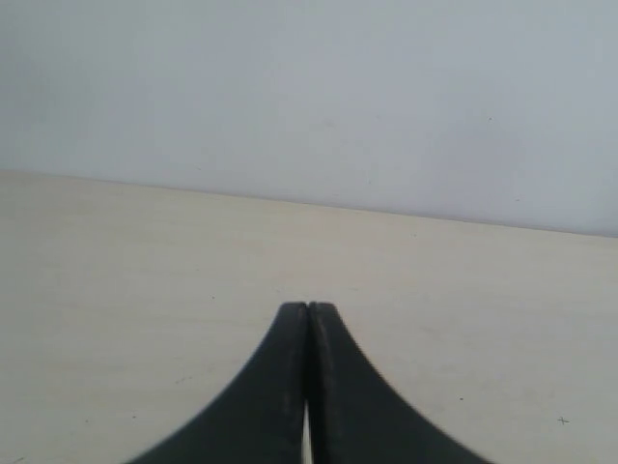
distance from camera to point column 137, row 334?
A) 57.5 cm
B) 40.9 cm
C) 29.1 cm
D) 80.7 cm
B
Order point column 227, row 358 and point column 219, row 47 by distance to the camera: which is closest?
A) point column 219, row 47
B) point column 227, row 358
B
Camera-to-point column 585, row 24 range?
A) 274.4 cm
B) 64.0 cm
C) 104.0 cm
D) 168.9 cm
B
